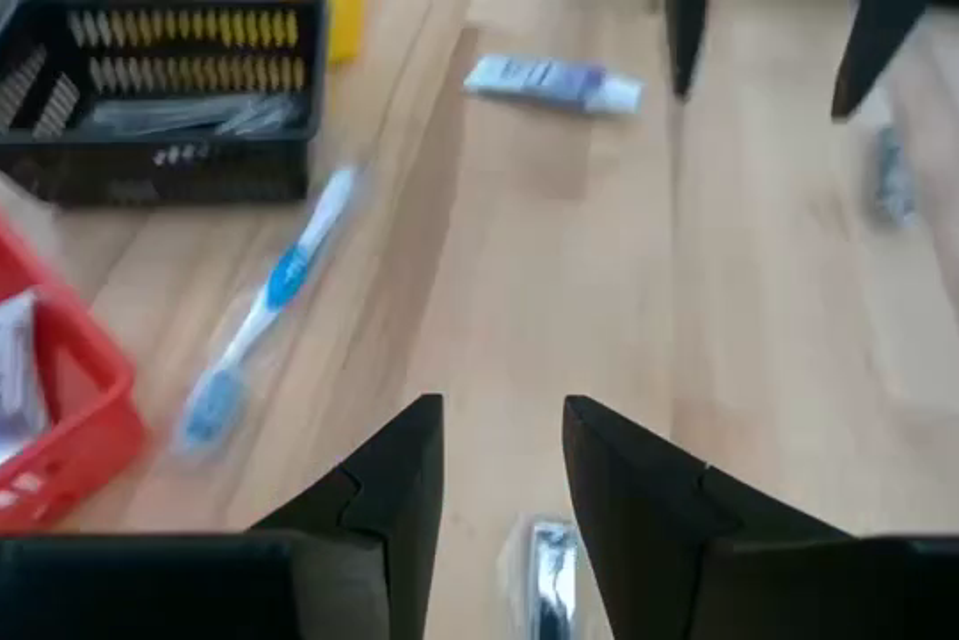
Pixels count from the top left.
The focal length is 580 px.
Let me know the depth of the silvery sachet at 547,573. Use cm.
19 cm.

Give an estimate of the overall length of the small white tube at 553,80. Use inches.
4 in.

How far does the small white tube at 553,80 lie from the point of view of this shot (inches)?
13 in.

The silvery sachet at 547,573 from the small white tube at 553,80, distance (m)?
0.27 m.

